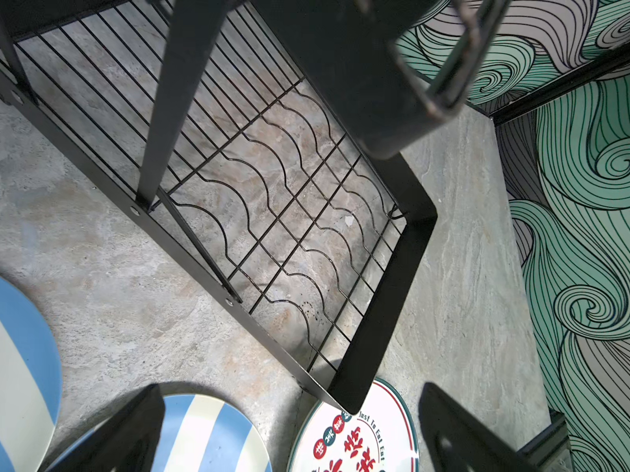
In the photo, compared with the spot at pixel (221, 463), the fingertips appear higher.
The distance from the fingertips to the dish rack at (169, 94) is 4 in.
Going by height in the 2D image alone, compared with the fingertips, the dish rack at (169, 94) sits higher.
